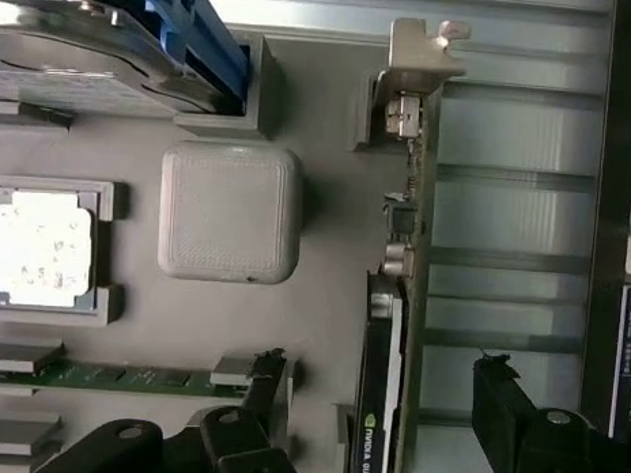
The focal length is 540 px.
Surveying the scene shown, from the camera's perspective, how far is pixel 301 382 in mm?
257

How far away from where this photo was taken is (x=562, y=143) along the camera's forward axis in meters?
0.24

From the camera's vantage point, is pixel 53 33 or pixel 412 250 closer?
pixel 53 33

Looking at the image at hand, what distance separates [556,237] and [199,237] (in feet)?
0.64

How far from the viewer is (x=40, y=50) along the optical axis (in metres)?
0.12

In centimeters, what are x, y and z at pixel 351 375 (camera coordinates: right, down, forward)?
(1.7, 6.6, 25.6)

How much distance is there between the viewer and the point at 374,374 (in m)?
0.18

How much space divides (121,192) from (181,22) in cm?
14.4

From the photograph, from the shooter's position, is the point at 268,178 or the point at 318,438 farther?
the point at 318,438

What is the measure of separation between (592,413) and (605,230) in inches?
3.34

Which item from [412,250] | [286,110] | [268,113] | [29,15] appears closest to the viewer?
[29,15]

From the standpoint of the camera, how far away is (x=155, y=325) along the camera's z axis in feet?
0.84

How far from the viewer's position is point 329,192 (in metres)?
0.25

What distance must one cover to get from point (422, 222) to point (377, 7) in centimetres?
13.0

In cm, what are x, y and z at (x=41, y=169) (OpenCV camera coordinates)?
(-12.6, -3.1, 25.2)

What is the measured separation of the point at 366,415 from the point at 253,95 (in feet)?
0.41

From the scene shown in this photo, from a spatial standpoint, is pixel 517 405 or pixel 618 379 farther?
pixel 618 379

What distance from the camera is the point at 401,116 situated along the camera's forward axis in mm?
166

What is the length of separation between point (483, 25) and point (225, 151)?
0.607ft

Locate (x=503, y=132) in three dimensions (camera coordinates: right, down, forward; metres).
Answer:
(0.089, -0.049, 0.247)

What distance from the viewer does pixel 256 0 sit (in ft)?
0.82

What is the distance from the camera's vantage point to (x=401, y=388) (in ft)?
0.58

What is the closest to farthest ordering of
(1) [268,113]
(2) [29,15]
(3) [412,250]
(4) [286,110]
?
(2) [29,15], (3) [412,250], (1) [268,113], (4) [286,110]
